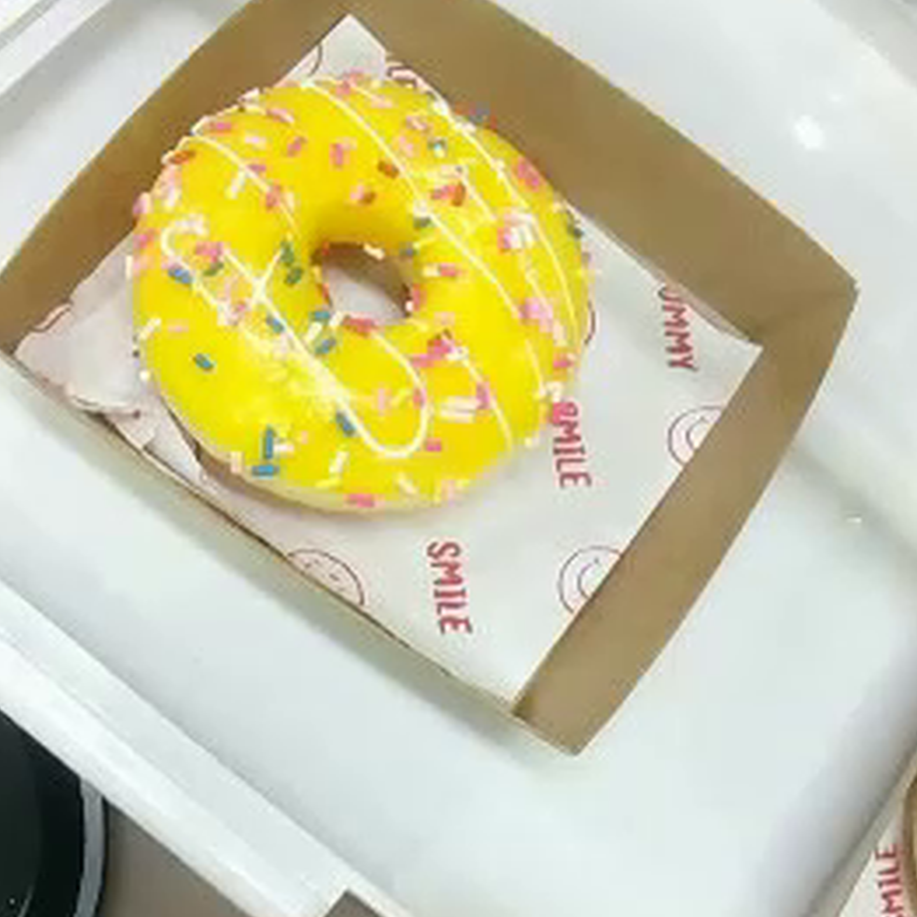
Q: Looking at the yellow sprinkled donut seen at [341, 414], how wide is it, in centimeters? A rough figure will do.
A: It measures about 9 centimeters.
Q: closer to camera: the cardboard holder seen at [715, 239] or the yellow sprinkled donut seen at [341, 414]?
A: The yellow sprinkled donut is nearer the lens.
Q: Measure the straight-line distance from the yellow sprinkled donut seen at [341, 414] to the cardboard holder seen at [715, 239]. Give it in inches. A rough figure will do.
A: Approximately 4 inches.
